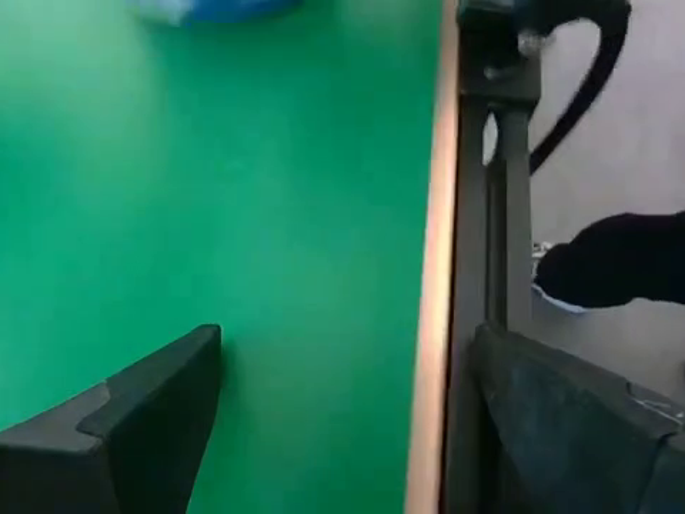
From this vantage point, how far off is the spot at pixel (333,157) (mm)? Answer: ~132 mm
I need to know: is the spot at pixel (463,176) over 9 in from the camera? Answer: Nope
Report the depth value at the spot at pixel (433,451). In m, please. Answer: ~0.102 m
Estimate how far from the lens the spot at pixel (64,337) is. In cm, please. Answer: ~11.0 cm
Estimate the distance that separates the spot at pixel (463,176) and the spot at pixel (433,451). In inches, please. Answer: ~2.8 in
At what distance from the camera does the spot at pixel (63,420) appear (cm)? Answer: ~5.9 cm
